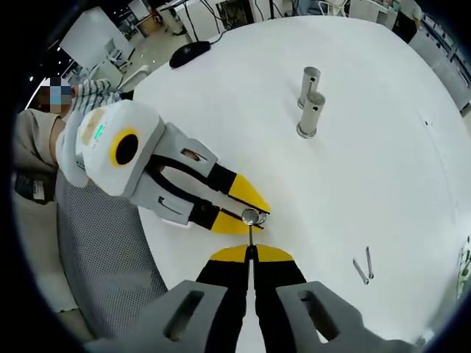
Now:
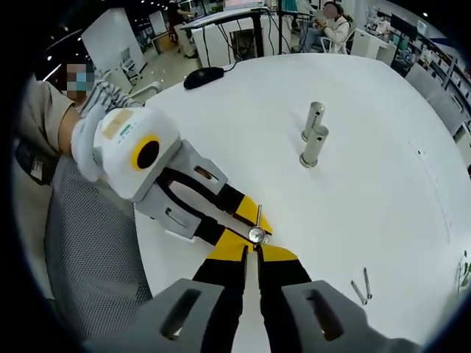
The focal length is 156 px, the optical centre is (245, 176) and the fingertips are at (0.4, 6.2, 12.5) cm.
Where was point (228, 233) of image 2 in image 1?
[222, 215]
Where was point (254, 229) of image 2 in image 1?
[248, 211]
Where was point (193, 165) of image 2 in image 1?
[180, 148]
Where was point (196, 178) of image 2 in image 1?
[184, 161]
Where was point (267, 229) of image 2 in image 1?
[264, 208]
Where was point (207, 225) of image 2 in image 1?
[199, 210]
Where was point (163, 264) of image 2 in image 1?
[171, 251]
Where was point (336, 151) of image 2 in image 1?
[335, 119]
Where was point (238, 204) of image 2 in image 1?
[230, 184]
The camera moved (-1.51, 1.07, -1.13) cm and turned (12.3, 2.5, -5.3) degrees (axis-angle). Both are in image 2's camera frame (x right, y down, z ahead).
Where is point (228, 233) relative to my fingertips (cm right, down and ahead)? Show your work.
Same point in image 1: (222, 215)
Lens distortion: small
Without the rotation = (222, 215) rotated by (-12.3, -2.5, 5.3) degrees = (207, 251)
Shift in x = 207 − 228 = -21 px
Pixels from centre = 207 − 245 = -38 px
Depth = (focal length × move right − pixels from centre × move ahead) / shift = (156 × (-1.51) − (-38) × (-1.13)) / (-21) = (-235.56 − 42.94) / (-21) = -278.5 / (-21) = 13.3 cm
Right of the camera ≈ -1.5 cm
Down from the camera ≈ 5.1 cm
From the fingertips = (right, down, depth) − fingertips = (-1.5, 5.1, 13.3) − (0.4, 6.2, 12.5) = (-1.9, -1.1, 0.8) cm
Between the fingers? maybe
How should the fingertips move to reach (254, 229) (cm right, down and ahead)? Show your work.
Same point in image 1: (248, 211)
Lens distortion: too large to triangulate
Estimated depth ≈ 12.7 cm
Right of the camera ≈ 0.8 cm
Down from the camera ≈ 4.5 cm
From the fingertips = (right, down, depth) − fingertips = (0.8, 4.5, 12.7) − (0.4, 6.2, 12.5) = (0.4, -1.7, 0.2) cm
Between the fingers? maybe
